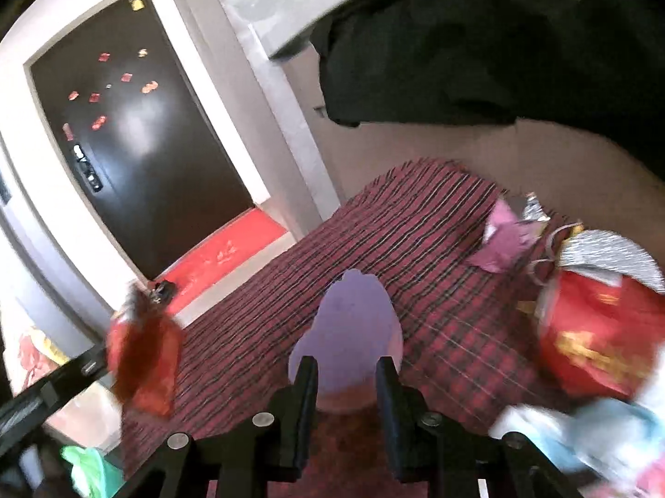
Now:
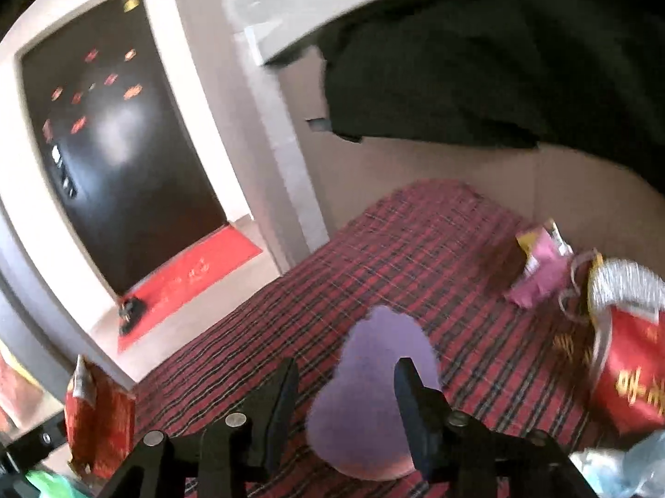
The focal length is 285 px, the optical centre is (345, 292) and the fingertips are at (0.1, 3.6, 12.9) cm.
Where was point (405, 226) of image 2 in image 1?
[394, 202]
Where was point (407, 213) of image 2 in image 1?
[398, 190]
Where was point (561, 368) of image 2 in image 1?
[519, 330]
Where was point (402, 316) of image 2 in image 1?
[370, 276]
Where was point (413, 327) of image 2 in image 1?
[378, 286]
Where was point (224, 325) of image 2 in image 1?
[236, 295]
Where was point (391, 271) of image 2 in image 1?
[377, 242]
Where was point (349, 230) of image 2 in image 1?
[347, 207]
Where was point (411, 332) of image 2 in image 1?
[373, 291]
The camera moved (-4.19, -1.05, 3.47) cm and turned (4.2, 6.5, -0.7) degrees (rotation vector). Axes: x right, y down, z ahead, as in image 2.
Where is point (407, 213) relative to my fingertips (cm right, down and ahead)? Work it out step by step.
Match in image 1: (398, 190)
Lens distortion: small
With the camera's turn undone = (398, 190) rotated by (-4.2, -6.5, 0.7) degrees = (365, 215)
Shift in x = 365 - 407 = -42 px
Pixels from centre = 365 - 345 = 20 px
Depth = (focal length × move right - pixels from centre × move ahead) / shift = (285 × (-4.19) - 20 × 3.47) / (-42) = (-1194.15 - 69.4) / (-42) = -1263.55 / (-42) = 30.1 cm
Right of the camera ≈ 6.9 cm
Down from the camera ≈ -8.6 cm
From the fingertips = (right, down, depth) - fingertips = (6.9, -8.6, 30.1) - (0.1, 3.6, 12.9) = (6.8, -12.2, 17.2) cm
Would the fingertips close on that exact spot? no
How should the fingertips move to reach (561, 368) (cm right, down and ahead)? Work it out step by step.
Match in image 1: (519, 330)
Lens distortion: too large to triangulate
Depth by eye ≈ 14.4 cm
Right of the camera ≈ 14.3 cm
Down from the camera ≈ 5.1 cm
From the fingertips = (right, down, depth) - fingertips = (14.3, 5.1, 14.4) - (0.1, 3.6, 12.9) = (14.2, 1.5, 1.5) cm
Would the fingertips close on that exact spot? no
